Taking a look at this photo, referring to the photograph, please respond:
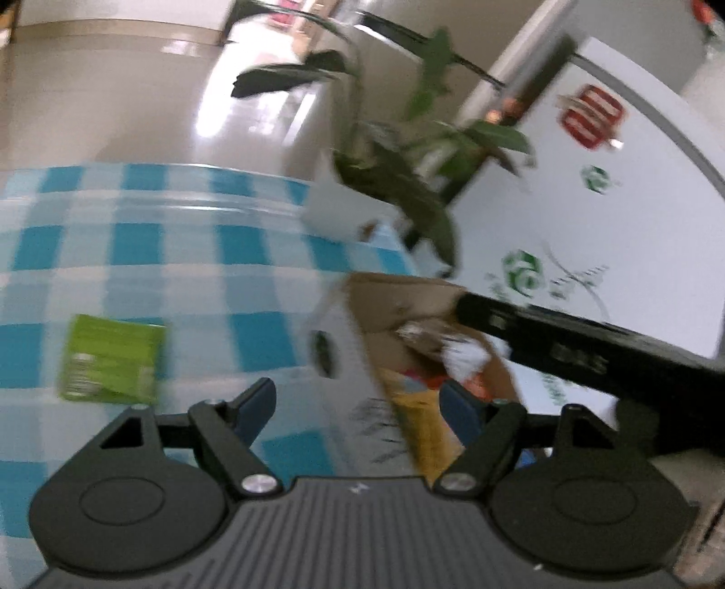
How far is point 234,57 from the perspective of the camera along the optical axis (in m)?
1.641

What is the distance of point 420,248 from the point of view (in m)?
0.613

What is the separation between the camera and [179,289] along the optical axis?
0.264m

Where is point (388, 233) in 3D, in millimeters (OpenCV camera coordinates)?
(43, -109, 517)

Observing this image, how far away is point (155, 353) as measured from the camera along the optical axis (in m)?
0.212

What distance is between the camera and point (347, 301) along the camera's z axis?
0.836ft

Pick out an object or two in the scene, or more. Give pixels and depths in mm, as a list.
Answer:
- green snack packet (113, 358): 193 mm

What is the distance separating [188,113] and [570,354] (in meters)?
1.375

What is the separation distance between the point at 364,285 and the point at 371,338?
0.088 metres

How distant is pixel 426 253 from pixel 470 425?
0.514 meters

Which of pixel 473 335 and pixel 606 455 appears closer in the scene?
pixel 606 455

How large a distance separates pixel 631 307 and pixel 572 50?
15.36 inches

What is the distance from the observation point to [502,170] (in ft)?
1.513

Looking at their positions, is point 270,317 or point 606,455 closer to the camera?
point 606,455

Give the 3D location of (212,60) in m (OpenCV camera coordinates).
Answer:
(-0.879, -1.438, 1.468)

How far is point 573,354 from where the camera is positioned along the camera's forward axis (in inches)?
4.33

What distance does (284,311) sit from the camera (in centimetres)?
31.2

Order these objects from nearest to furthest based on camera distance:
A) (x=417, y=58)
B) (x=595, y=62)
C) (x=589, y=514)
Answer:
(x=589, y=514) < (x=595, y=62) < (x=417, y=58)
